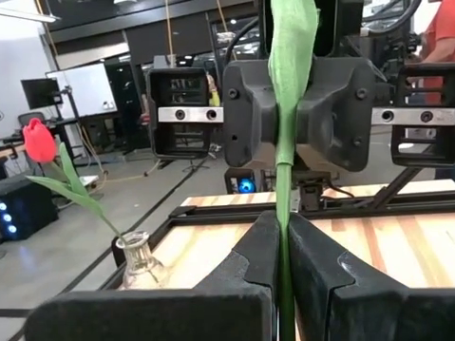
The span of the flower seen at column 39, row 142 along its longest direction is 0.049m.
From the viewpoint of this photo, the broad green leaf seen at column 75, row 183 is 0.400m away.
Taking depth into account, the flower seen at column 39, row 142 and the broad green leaf seen at column 75, row 183 are 0.067m apart.
